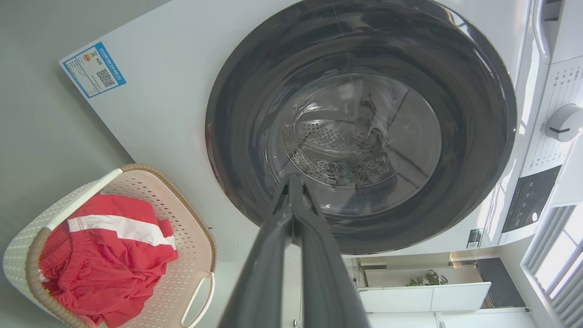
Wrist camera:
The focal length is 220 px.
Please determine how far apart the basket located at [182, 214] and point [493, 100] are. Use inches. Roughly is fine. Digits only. 21
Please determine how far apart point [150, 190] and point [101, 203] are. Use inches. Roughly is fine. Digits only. 3
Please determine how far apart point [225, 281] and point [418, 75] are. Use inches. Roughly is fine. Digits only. 31
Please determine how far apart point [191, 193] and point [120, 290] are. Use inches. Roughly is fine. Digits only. 9
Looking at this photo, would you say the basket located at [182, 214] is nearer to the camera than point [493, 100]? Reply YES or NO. NO
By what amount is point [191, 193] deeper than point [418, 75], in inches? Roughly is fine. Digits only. 8
